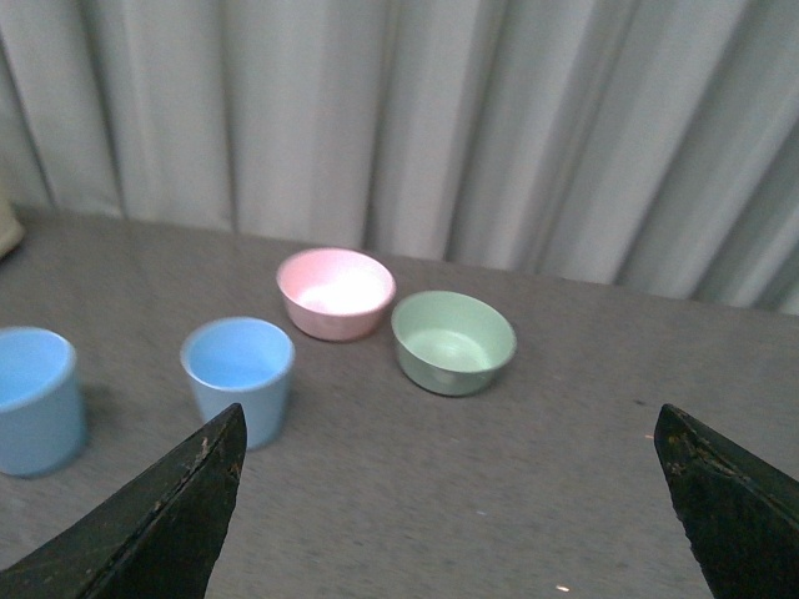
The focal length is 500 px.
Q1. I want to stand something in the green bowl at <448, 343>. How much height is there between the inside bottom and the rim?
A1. 44 millimetres

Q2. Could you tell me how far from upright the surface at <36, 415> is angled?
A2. 9 degrees

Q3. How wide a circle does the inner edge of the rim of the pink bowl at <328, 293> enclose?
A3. 117 millimetres

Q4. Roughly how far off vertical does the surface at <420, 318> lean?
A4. 21 degrees

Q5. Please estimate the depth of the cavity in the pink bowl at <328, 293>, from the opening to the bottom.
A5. 45 millimetres

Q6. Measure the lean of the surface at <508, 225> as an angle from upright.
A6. 2 degrees

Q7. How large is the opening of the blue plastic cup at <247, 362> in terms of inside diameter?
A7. 70 millimetres

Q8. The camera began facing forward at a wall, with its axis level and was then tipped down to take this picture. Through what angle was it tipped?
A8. 35 degrees

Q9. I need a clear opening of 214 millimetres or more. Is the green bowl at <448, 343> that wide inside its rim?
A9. no

